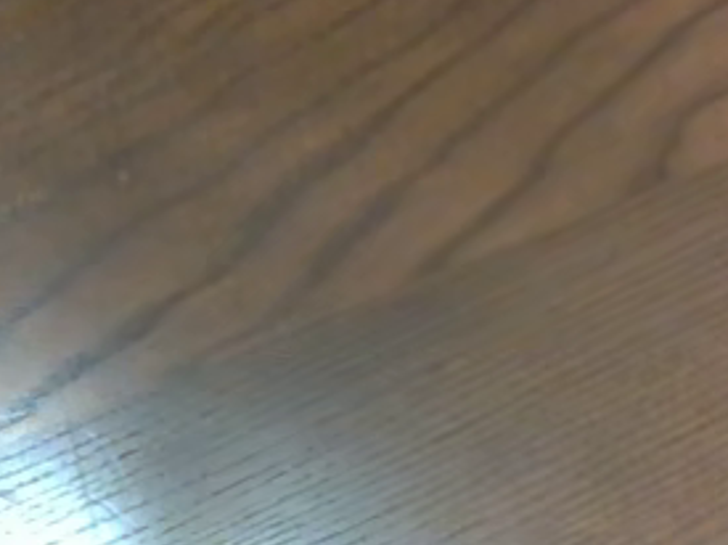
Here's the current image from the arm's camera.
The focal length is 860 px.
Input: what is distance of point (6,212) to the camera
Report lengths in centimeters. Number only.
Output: 22.2
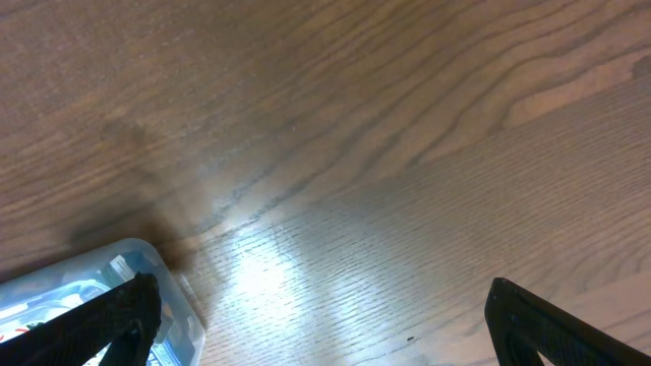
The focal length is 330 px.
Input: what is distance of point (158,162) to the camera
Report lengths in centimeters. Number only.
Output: 23.4
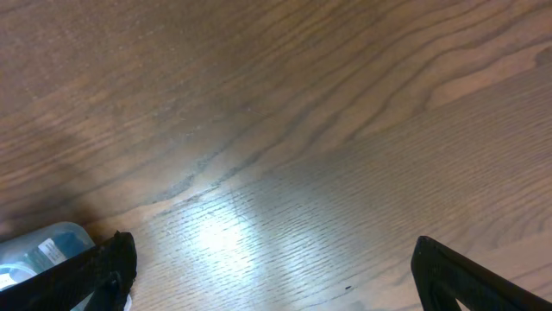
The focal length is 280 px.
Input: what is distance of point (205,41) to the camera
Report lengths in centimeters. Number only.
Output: 21.7
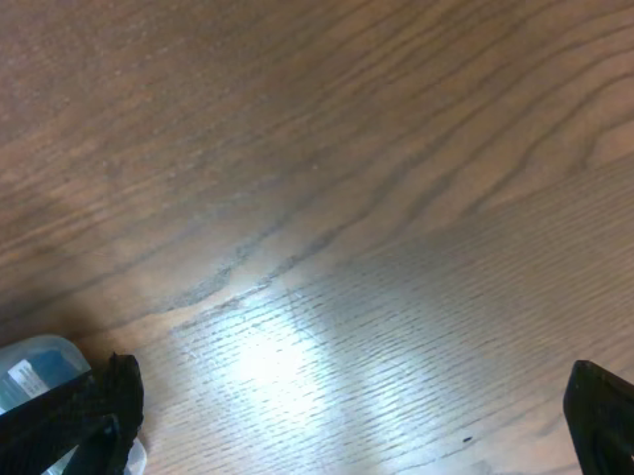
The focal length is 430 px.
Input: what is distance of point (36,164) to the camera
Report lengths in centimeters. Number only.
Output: 23.6
